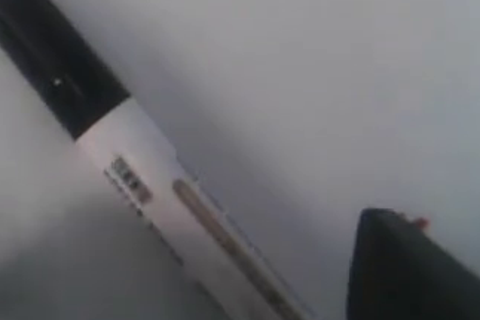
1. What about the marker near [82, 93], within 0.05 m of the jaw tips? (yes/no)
Yes.
